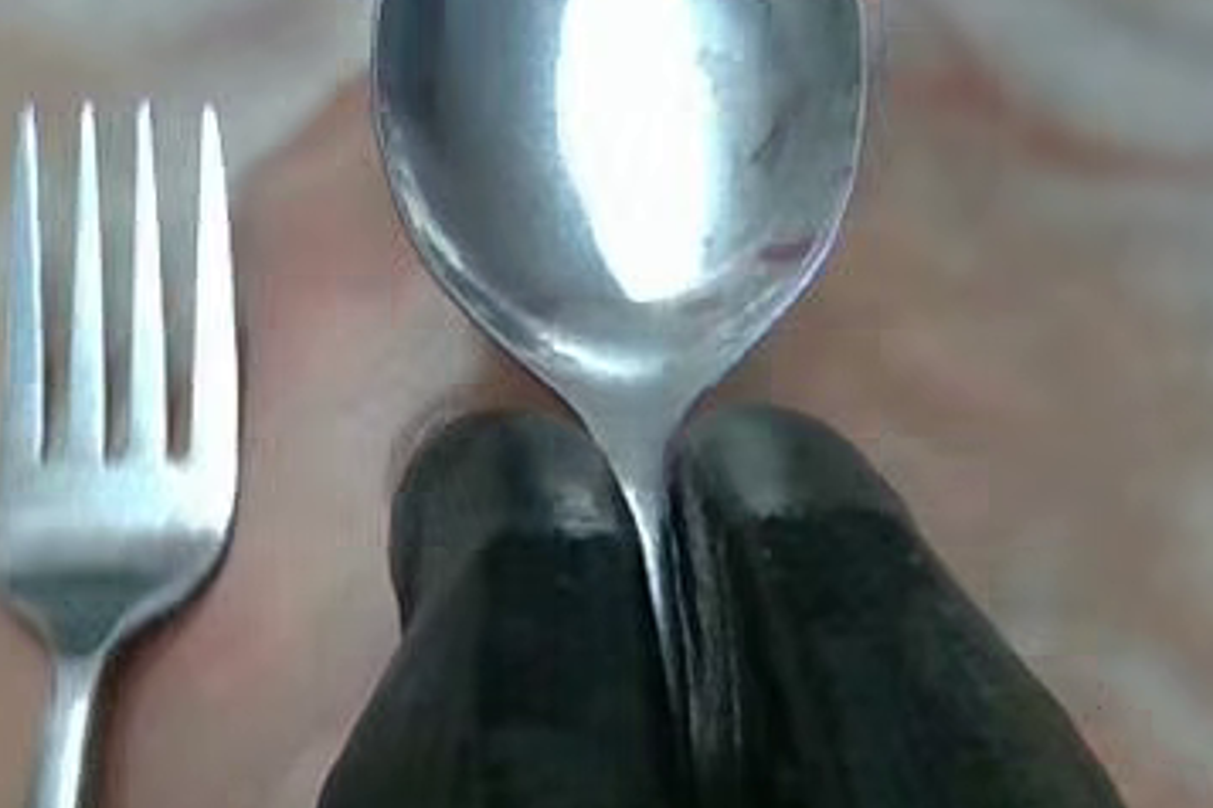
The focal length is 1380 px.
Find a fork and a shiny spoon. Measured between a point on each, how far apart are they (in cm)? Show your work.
Fork: pixel (90, 561), depth ~ 12.1 cm
Shiny spoon: pixel (623, 1), depth ~ 11.7 cm
Difference in the image plane ~ 6.7 cm
Depth difference = 12.1 - 11.7 = 0.4 cm
Total distance = sqrt(difference in the image plane**2 + depth difference**2) = sqrt(6.7**2 + 0.4**2) = 6.7 cm
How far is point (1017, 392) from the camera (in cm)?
14.1
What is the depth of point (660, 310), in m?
0.119
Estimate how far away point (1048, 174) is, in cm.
15.9
